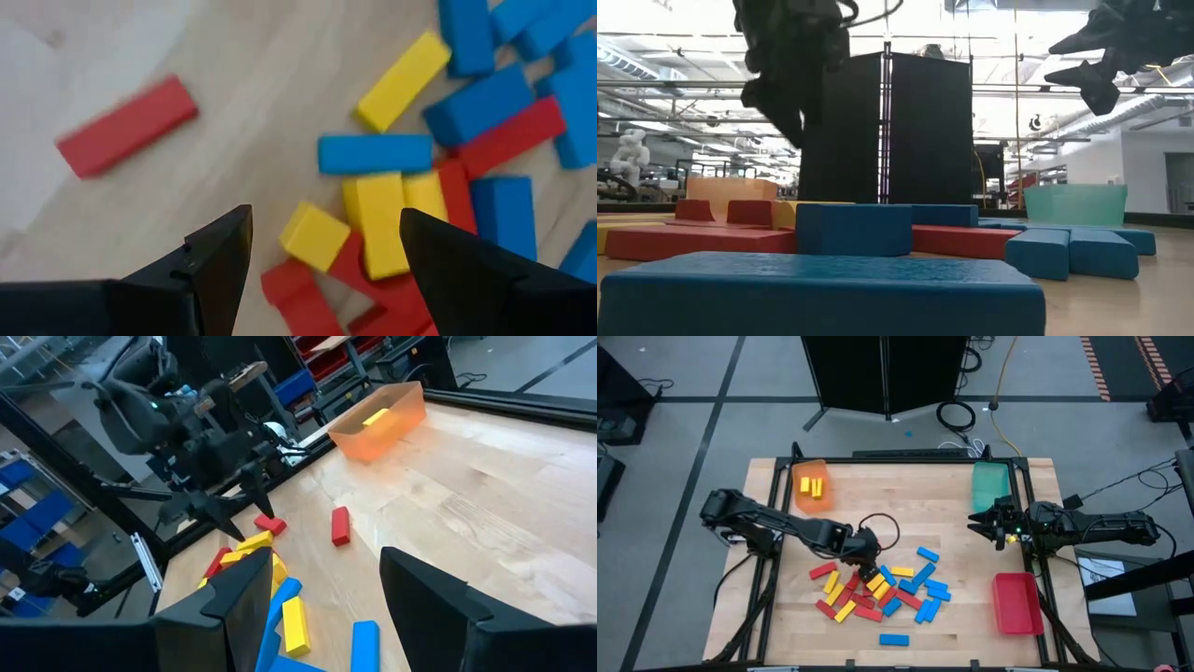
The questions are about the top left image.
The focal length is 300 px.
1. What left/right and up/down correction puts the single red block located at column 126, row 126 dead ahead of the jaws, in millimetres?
108 mm left, then 22 mm up
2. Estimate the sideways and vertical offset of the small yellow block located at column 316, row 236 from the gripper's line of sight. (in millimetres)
1 mm left, then 40 mm down
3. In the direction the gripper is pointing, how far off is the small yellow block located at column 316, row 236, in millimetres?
About 55 mm
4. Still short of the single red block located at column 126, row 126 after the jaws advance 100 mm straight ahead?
No
